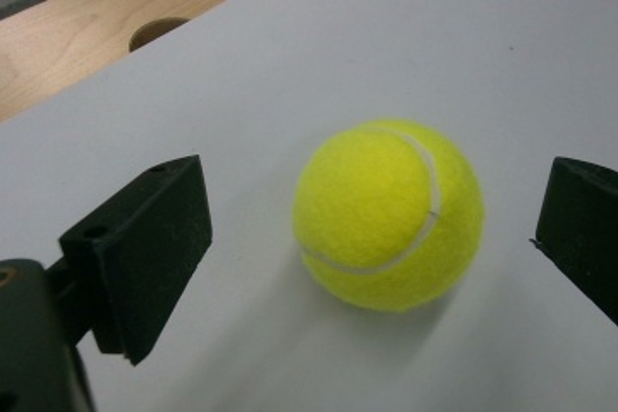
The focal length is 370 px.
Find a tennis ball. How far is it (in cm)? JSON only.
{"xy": [388, 210], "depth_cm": 10.2}
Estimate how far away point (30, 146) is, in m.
0.169
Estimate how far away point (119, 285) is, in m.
0.063
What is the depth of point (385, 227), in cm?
10.3
